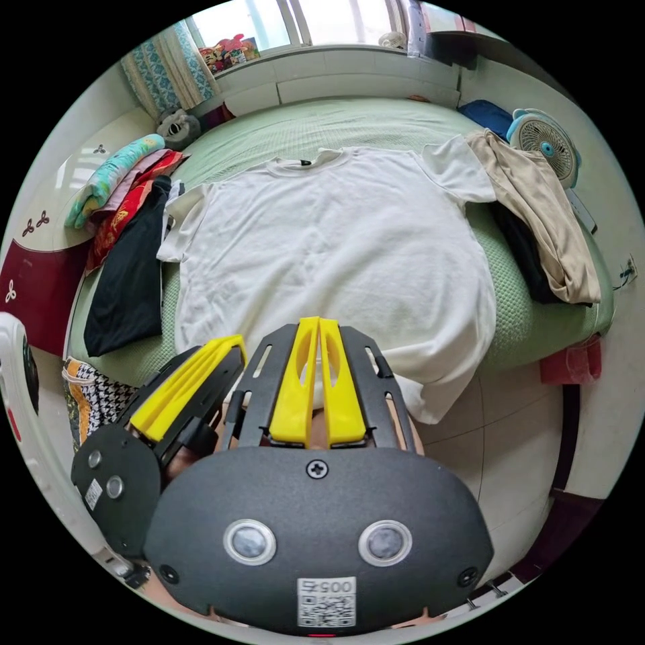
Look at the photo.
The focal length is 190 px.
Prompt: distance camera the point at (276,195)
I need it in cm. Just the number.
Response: 30.2

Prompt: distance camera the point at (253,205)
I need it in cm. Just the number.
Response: 30.2

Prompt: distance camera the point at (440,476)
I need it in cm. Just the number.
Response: 4.0

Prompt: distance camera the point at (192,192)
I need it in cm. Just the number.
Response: 28.7

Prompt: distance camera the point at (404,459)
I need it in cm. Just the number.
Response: 4.6

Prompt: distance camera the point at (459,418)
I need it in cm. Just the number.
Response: 57.3

